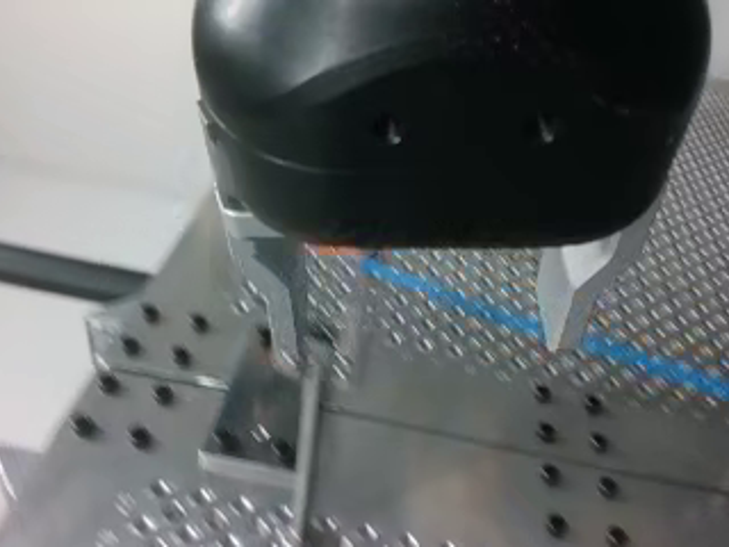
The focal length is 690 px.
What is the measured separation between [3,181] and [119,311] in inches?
58.79

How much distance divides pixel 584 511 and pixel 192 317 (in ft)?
0.817

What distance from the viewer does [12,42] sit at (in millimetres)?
1573

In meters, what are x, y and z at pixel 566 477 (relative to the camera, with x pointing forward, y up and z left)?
(0.370, -0.110, -0.108)

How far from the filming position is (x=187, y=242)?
48.8 cm

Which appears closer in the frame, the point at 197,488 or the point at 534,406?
the point at 197,488

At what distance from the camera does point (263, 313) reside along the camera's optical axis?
1.443 ft

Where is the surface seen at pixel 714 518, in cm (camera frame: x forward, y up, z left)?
(36.2, -12.9, -18.4)

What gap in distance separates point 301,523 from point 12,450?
15.7 cm

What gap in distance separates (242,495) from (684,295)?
0.366m

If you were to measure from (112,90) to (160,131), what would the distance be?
0.441 feet

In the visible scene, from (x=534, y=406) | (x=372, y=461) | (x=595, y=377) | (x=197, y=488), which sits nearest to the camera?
(x=197, y=488)

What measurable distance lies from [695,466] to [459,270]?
20.1cm

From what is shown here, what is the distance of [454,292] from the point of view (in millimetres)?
486

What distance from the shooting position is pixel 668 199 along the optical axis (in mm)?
645

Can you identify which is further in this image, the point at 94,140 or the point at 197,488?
the point at 94,140

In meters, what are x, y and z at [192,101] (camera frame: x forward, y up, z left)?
(1.597, 0.392, 0.392)

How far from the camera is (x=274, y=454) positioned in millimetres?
352

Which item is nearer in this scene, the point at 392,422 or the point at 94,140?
the point at 392,422

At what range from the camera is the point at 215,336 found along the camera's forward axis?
418mm

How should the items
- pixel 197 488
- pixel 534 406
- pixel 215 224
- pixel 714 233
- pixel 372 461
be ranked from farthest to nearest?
1. pixel 714 233
2. pixel 215 224
3. pixel 534 406
4. pixel 372 461
5. pixel 197 488

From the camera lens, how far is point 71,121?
167.2 centimetres

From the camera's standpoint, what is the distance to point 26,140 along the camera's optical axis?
1723 mm
